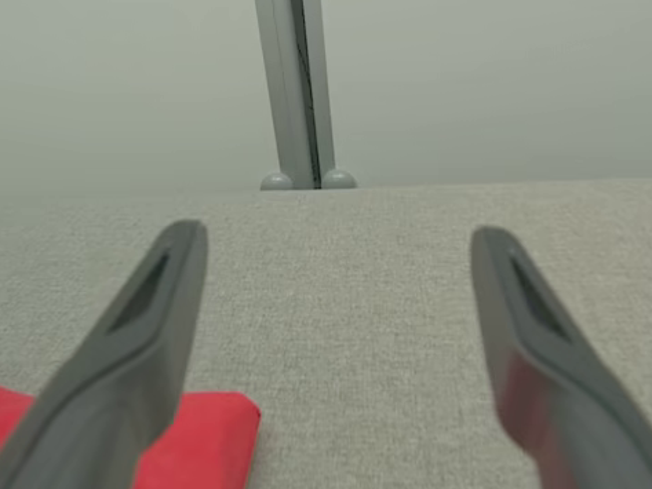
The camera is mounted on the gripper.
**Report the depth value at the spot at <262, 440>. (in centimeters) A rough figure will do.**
26

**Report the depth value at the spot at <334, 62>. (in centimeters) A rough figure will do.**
69

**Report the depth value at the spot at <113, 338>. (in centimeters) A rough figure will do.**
8

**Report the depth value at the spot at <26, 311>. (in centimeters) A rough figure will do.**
35

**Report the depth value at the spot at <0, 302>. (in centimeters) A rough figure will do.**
36

